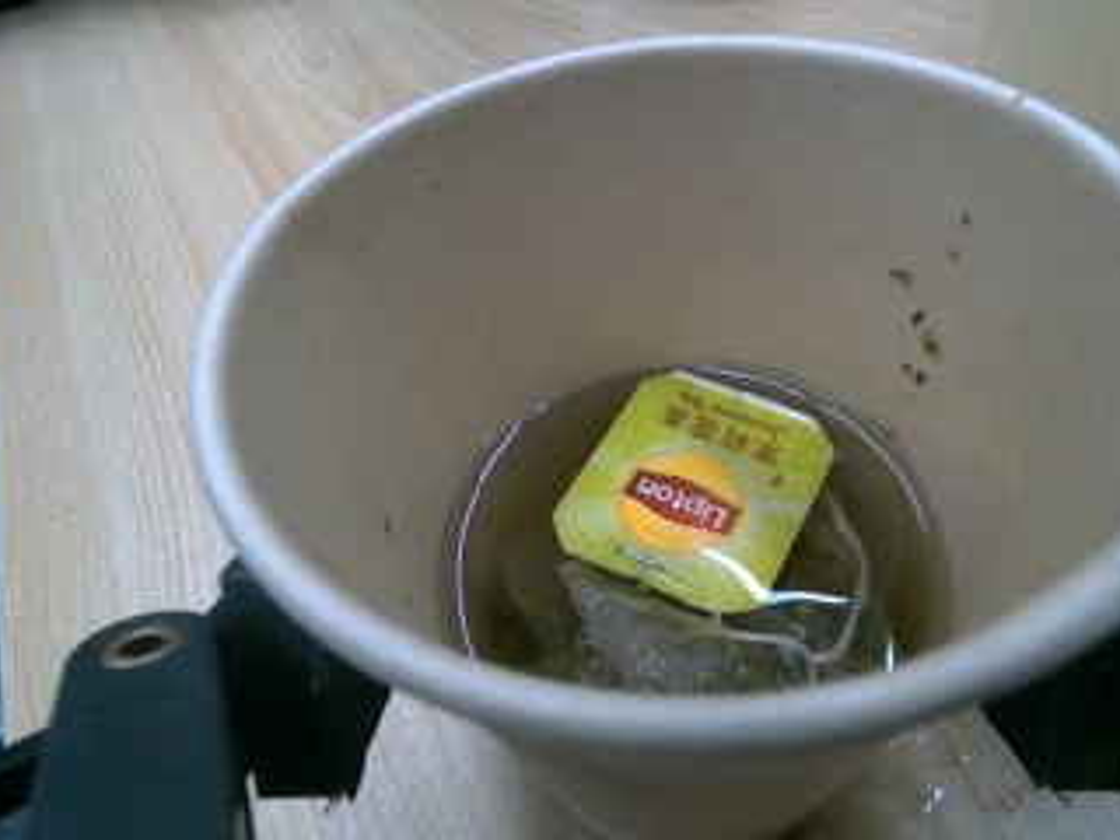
Question: How wide is the yellow Lipton tag, so I know how far to open the claw? No need to be exact.
Answer: 22 mm

